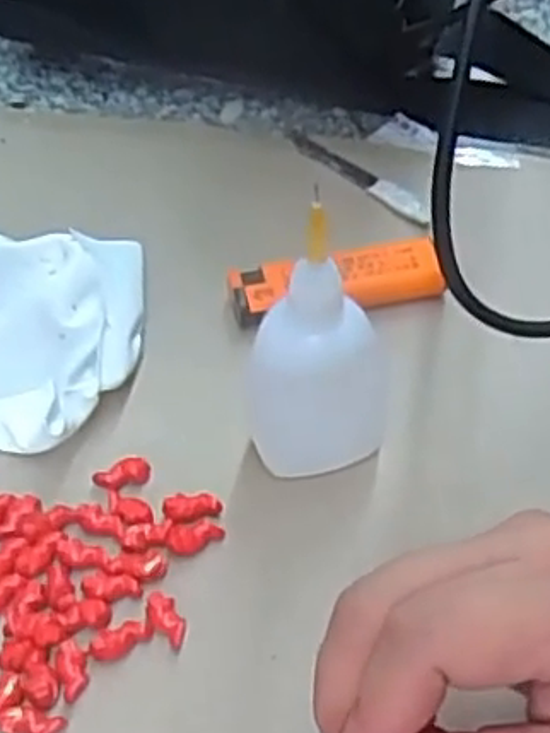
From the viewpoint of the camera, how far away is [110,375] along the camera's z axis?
351 millimetres

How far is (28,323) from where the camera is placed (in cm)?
36.3

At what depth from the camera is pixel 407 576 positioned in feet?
0.723

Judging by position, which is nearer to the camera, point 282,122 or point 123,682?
point 123,682

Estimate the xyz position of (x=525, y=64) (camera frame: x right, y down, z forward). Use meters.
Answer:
(0.110, -0.132, 0.460)

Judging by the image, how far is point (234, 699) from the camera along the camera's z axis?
0.286m

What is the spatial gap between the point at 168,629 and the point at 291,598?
3.9cm

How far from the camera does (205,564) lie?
31.6cm

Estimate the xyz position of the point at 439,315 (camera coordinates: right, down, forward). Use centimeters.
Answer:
(6.3, -1.9, 39.4)

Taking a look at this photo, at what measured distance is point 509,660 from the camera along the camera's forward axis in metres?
0.200

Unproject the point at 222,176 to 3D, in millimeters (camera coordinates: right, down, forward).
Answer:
(-24, -85, 472)

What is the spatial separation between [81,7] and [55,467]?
0.254 metres

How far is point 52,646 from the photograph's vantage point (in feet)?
0.958

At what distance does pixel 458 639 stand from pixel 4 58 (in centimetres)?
41.8

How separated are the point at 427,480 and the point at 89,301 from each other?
134 millimetres

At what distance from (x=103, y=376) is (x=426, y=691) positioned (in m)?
0.184

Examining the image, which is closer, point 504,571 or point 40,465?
point 504,571

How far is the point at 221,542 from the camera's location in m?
0.321

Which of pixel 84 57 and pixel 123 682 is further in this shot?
pixel 84 57

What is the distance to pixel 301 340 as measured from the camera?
0.995 feet

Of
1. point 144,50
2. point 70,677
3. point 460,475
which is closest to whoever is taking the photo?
point 70,677

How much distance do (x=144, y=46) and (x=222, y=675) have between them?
310mm

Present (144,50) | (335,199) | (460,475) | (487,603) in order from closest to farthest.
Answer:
(487,603) < (460,475) < (335,199) < (144,50)
